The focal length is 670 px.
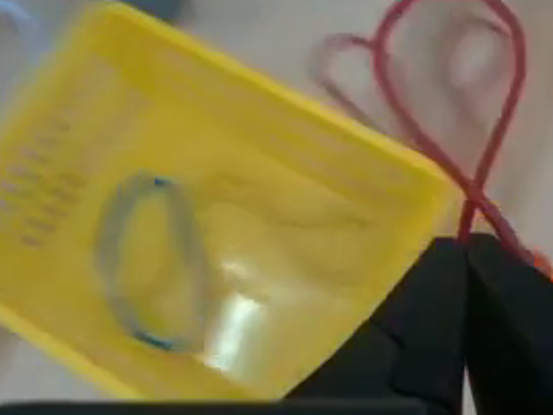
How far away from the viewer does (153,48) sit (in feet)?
0.873

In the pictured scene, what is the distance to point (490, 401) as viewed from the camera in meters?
0.084

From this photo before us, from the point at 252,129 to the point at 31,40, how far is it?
4.88 inches

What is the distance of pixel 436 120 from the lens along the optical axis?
28.5 centimetres

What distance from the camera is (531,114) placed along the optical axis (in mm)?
278

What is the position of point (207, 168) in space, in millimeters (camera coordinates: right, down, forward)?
(-28, -17, 295)

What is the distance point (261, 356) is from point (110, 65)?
0.128m

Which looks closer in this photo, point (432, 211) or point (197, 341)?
point (432, 211)

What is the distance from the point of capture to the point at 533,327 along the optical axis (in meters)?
0.070

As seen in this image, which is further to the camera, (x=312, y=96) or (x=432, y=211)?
(x=312, y=96)

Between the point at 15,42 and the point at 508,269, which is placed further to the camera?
the point at 15,42

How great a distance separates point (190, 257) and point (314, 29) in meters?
0.116

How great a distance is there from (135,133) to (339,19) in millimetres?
104

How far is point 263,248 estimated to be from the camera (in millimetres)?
282

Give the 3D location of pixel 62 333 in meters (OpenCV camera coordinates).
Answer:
(-0.069, 0.041, 0.243)

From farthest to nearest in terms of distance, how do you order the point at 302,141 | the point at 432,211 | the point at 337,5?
the point at 337,5
the point at 302,141
the point at 432,211

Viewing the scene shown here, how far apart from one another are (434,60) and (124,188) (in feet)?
0.477

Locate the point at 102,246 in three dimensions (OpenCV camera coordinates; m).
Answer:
(-0.069, 0.015, 0.294)

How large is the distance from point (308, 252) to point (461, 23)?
0.127 m

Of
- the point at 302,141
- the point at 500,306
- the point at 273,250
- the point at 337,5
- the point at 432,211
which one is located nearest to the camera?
the point at 500,306

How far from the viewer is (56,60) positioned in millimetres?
256

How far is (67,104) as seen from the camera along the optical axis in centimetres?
26.8

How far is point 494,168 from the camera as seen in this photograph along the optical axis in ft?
0.902
